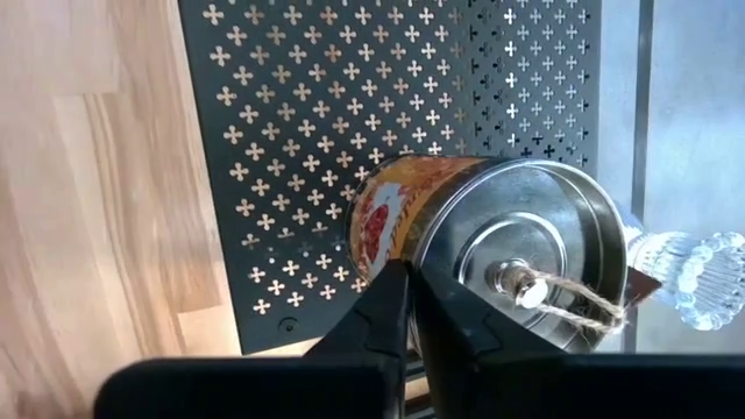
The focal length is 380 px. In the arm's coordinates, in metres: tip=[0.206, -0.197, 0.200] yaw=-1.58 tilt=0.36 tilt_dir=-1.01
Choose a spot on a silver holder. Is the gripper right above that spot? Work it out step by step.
Silver holder: pixel (489, 238)
Spot straight below the gripper: (381, 247)
Gap right in the image ≈ 0.025 m
Gap up in the image ≈ 0.009 m
Image right, in the arm's axes = (cos(yaw), sin(yaw)) = (cos(-1.58), sin(-1.58)) = (-0.009, -1.000)
Image up, in the arm's axes = (-sin(yaw), cos(yaw)) = (1.000, -0.009)
Move = gap right × image right + gap up × image up = 0.025 × (-0.009, -1.000) + 0.009 × (1.000, -0.009) = (0.009, -0.025) m
Goal = tip + move = (0.206, -0.197) + (0.009, -0.025) = (0.215, -0.222) m
Distance to move = √(0.009² + (-0.025)²) = 0.027 m
Lined up (within 0.02 m)? 0.027 ≥ 0.02, so no
